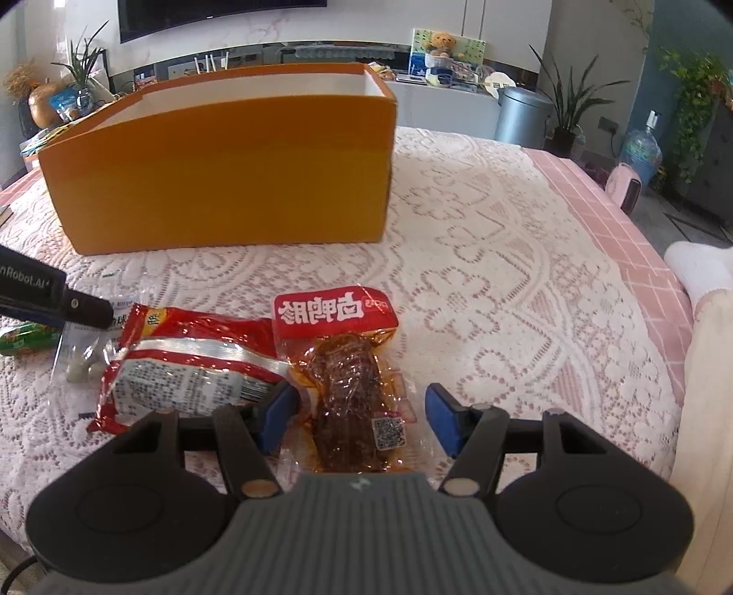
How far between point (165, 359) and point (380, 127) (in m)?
0.182

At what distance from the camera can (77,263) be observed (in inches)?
9.23

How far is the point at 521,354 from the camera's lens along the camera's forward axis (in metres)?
0.208

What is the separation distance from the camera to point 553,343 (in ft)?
0.707

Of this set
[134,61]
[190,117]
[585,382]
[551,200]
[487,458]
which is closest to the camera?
[487,458]

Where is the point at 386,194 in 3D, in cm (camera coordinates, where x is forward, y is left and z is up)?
(23.2, -1.6, 8.2)

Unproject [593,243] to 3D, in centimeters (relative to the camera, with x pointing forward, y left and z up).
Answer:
(31.4, -25.4, 7.3)

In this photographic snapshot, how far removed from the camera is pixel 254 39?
1.298 meters

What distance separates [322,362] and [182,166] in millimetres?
169

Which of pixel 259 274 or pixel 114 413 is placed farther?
pixel 259 274

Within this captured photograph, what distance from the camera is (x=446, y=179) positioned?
1.213 feet

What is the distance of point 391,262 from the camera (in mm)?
258

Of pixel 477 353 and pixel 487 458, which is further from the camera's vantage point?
pixel 477 353

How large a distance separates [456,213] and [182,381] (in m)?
0.280

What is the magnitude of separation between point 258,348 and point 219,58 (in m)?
1.915

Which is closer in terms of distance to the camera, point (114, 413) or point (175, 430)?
point (175, 430)

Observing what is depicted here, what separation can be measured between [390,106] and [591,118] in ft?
7.328

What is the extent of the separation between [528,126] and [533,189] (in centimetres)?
118.9

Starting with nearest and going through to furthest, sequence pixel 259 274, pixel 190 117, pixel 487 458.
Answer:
pixel 487 458 < pixel 190 117 < pixel 259 274

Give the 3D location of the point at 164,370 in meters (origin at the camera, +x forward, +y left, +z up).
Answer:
(0.141, 0.094, -0.029)

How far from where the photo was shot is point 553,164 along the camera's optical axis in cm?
47.5

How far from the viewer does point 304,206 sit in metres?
0.232

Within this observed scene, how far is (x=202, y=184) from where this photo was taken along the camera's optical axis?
209 millimetres
